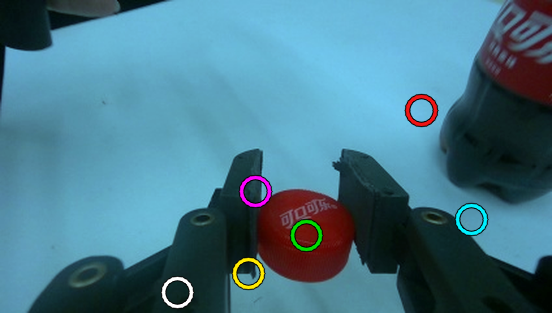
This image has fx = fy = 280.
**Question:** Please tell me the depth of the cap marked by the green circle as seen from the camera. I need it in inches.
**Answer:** ~3.1 inches

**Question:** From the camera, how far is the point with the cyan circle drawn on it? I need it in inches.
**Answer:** ~5.6 inches

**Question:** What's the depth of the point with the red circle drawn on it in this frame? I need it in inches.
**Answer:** ~7.9 inches

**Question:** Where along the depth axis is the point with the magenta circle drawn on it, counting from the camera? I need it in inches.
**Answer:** ~3.1 inches

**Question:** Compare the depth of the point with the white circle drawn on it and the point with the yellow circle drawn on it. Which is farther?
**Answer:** the point with the yellow circle drawn on it

